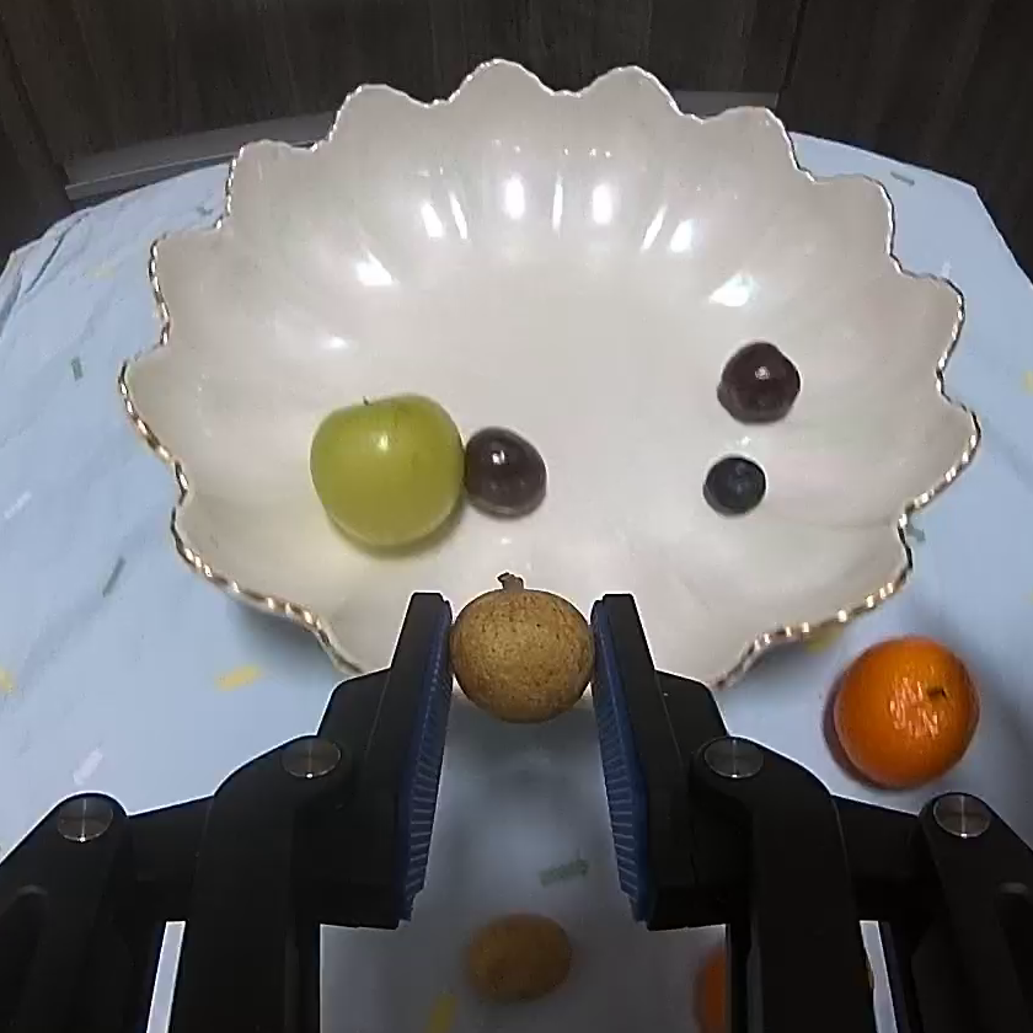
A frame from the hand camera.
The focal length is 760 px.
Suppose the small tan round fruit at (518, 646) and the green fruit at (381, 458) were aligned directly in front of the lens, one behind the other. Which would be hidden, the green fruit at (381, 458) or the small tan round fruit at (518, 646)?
the green fruit
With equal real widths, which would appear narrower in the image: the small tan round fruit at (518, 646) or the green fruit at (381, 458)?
the green fruit
